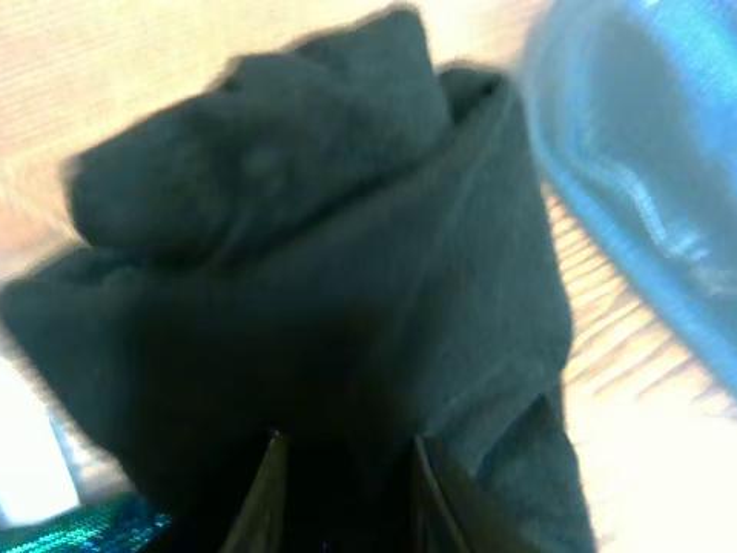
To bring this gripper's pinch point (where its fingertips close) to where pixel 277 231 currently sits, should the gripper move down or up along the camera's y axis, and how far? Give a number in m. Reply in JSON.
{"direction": "up", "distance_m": 0.047}

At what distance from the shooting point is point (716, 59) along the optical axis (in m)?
0.124

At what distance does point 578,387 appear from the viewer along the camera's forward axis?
0.171 m

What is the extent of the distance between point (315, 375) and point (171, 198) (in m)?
0.066

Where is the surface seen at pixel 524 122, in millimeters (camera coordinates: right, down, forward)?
(53, -53, 172)

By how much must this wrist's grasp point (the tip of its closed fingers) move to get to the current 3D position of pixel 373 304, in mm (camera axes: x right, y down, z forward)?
(6, -26, 47)

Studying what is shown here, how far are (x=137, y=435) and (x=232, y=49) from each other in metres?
0.128

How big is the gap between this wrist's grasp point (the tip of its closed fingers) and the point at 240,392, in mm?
52

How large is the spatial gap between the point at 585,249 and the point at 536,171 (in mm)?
34

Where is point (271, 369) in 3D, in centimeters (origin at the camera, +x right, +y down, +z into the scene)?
(-2.7, 2.6, 13.8)

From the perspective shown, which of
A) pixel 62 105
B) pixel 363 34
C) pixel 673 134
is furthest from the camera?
pixel 363 34

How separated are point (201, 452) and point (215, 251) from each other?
56 mm

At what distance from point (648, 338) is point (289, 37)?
16.6cm

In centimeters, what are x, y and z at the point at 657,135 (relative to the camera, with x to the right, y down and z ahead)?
(7.7, -3.8, 13.6)

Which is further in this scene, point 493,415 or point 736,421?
point 736,421

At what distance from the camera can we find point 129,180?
0.473 feet

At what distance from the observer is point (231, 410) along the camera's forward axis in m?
0.136

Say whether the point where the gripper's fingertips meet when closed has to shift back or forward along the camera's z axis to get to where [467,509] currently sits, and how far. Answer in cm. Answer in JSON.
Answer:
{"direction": "back", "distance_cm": 3.1}

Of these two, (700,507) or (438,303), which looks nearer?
(438,303)

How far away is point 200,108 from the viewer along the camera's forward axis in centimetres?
15.2

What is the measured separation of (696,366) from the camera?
0.181 metres

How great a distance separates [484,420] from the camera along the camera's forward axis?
13.4 centimetres

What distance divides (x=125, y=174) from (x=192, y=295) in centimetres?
4.3

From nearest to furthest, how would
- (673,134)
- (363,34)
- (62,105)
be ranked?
(673,134) → (62,105) → (363,34)

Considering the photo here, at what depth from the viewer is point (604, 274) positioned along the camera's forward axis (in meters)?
0.181

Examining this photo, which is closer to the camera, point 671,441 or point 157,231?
point 157,231

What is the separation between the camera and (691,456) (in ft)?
0.573
